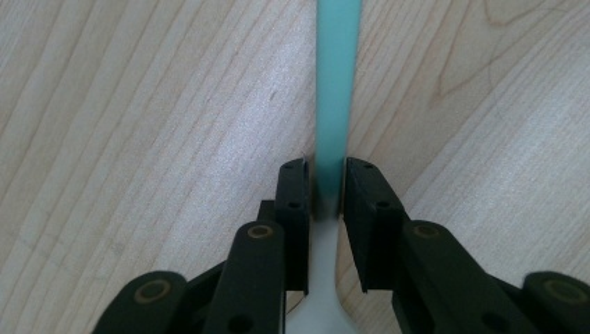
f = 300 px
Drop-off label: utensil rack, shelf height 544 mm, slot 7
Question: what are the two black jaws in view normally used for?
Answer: They're used to grip and hold objects.

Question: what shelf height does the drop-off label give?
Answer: 544 mm

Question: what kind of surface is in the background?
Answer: light wood grain

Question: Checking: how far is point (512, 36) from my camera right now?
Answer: About 100 millimeters from the camera.

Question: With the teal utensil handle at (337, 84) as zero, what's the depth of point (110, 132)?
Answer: 24 millimeters farther.

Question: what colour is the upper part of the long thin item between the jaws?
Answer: teal / blue-green

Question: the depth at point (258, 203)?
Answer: Point (258, 203) sits about 114 millimeters away.

